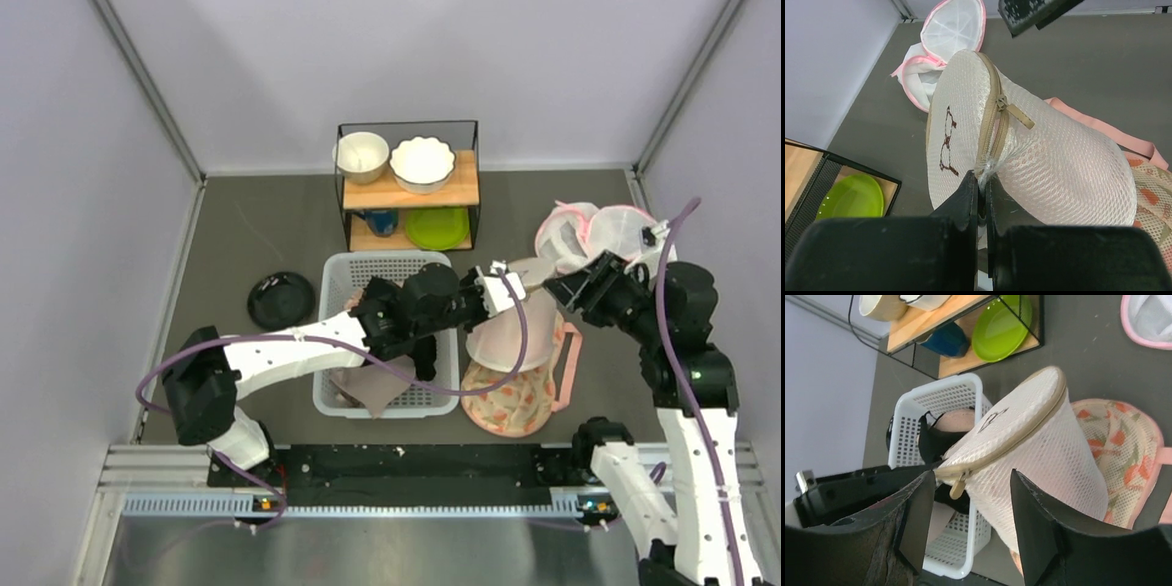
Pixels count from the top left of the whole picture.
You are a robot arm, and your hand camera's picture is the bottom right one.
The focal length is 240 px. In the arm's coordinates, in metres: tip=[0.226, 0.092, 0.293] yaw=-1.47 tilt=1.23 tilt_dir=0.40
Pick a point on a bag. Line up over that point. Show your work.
Bag: pixel (1045, 447)
Where the gripper would land: (1091, 491)
Gap right in the picture ≈ 0.019 m (measured parallel to the ground, though from here the point appears left of the landing spot)
Gap up in the picture ≈ 0.028 m
Picture right, in the arm's axes = (cos(yaw), sin(yaw)) = (cos(-1.47), sin(-1.47)) = (0.101, -0.995)
Picture up, in the arm's axes = (-sin(yaw), cos(yaw)) = (0.995, 0.101)
Move = gap right × picture right + gap up × picture up = 0.019 × (0.101, -0.995) + 0.028 × (0.995, 0.101) = (0.030, -0.016) m
New position = tip + move = (0.226, 0.092) + (0.030, -0.016) = (0.256, 0.076) m
Distance to move = √(0.030² + (-0.016)²) = 0.034 m
Lined up to begin with (within 0.02 m)? 0.034 ≥ 0.02, so no
